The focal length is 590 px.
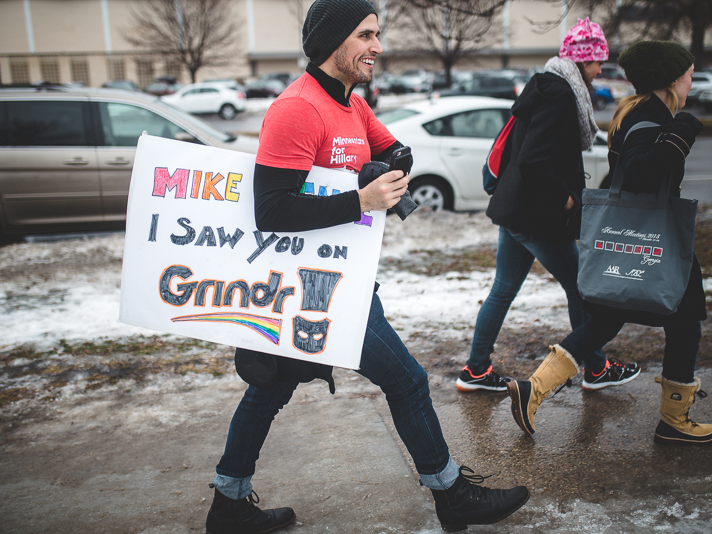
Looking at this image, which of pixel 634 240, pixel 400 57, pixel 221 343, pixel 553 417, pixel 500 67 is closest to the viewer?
pixel 221 343

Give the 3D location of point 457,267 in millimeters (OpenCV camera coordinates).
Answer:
(942, 0, 5530)

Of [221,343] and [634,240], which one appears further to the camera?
[634,240]

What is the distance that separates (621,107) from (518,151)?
0.49m

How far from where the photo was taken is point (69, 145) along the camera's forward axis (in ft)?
21.7

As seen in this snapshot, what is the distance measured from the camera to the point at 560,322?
13.8 feet

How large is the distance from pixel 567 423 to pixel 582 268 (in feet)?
2.86

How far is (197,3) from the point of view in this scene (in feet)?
117

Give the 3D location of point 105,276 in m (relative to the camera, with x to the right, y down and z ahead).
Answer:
(-2.24, 0.08, 5.33)

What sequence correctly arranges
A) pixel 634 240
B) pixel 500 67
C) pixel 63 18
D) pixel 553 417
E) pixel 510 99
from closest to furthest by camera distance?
pixel 634 240 < pixel 553 417 < pixel 510 99 < pixel 63 18 < pixel 500 67

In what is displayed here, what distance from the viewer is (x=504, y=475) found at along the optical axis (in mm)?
2547

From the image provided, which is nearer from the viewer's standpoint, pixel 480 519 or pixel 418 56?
pixel 480 519

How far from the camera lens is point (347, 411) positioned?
3.12m

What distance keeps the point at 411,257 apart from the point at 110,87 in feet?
113

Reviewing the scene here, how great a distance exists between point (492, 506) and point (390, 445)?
29.7 inches

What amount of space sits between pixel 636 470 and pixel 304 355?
1600mm

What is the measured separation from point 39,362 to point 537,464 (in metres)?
2.98

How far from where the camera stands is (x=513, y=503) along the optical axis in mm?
2149

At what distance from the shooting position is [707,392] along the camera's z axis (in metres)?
3.14

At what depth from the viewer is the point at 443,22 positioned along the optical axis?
703 inches

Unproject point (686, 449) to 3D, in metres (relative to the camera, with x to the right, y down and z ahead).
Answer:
(1.50, 0.83, 2.68)

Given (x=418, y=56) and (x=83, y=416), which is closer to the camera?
(x=83, y=416)

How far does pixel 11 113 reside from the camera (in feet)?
21.6
